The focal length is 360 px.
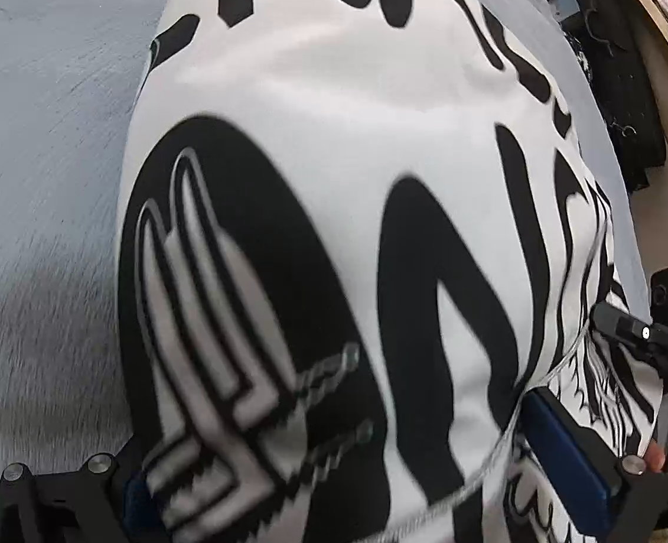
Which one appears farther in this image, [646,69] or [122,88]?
[646,69]

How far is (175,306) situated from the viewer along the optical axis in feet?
0.204

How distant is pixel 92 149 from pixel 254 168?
0.235ft

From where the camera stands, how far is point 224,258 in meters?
0.062

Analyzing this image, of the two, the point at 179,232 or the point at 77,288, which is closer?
the point at 179,232

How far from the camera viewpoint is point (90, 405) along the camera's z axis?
0.273 ft

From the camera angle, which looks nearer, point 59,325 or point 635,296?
point 59,325

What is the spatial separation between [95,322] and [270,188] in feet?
0.227

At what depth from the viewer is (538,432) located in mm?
92

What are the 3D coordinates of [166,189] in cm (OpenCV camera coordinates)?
(-3.2, -1.6, 6.3)

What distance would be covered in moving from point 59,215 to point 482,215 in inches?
4.70

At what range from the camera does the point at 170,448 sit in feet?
0.202

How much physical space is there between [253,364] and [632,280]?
21.11 inches

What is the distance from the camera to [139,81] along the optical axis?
4.14 inches

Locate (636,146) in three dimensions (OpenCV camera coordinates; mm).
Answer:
(827, -360, 711)

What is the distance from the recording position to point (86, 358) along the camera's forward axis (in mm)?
85

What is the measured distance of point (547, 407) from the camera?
9.1 cm

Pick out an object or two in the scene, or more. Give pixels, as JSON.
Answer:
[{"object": "blue bed", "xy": [12, 128]}, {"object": "folded black-and-white garment", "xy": [354, 211]}]
